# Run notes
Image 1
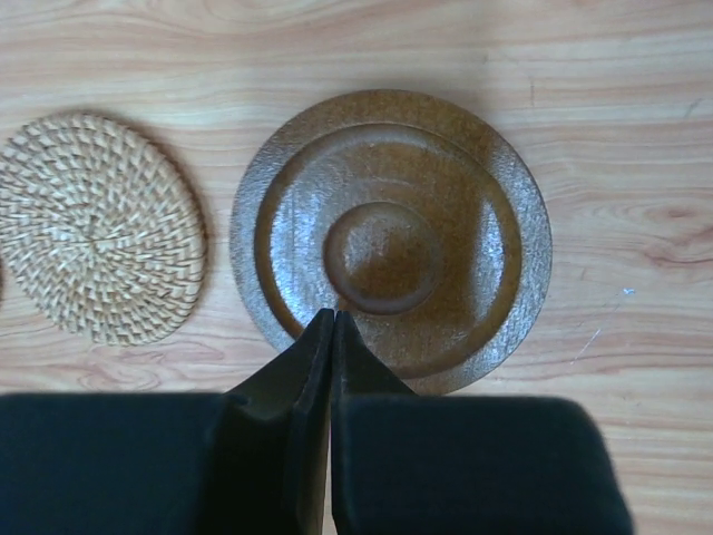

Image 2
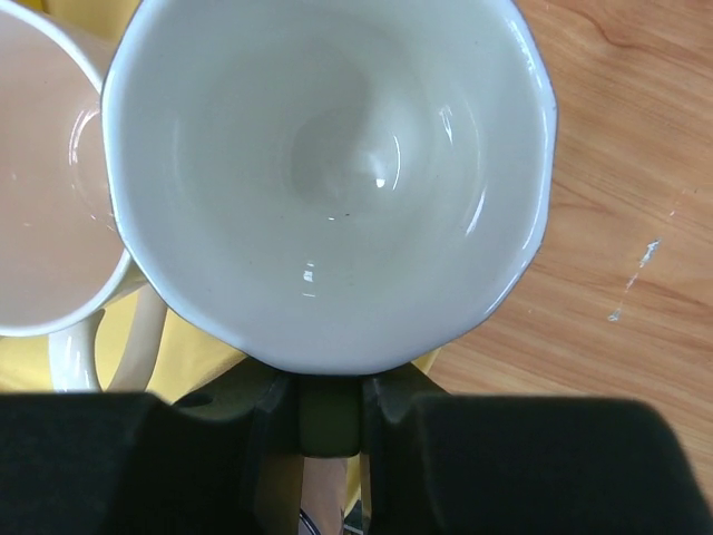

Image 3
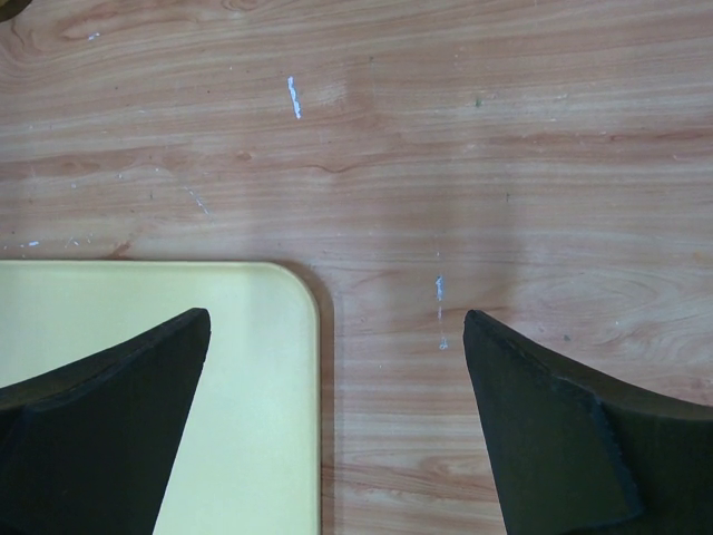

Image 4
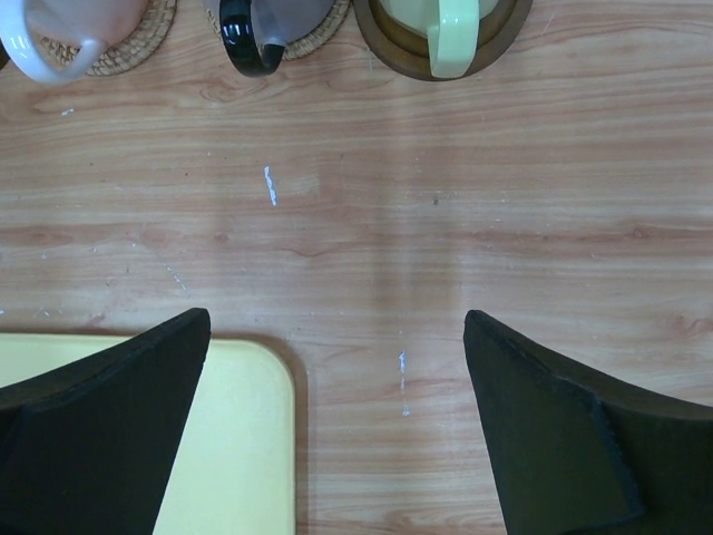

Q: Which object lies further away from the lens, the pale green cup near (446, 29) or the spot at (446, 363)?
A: the spot at (446, 363)
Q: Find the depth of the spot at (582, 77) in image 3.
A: 22.4 centimeters
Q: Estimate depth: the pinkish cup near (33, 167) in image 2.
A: 16.7 centimeters
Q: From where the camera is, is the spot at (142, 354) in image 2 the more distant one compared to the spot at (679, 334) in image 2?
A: no
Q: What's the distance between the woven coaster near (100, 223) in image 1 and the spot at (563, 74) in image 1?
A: 17.4 centimeters
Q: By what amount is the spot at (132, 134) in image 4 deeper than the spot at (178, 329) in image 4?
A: 17.0 centimeters
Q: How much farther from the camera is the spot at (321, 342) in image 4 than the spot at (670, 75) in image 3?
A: 6.8 centimeters
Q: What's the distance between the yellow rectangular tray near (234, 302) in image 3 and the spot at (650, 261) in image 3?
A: 23.3 centimeters
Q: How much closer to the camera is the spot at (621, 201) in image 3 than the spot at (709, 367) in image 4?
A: 3.6 centimeters
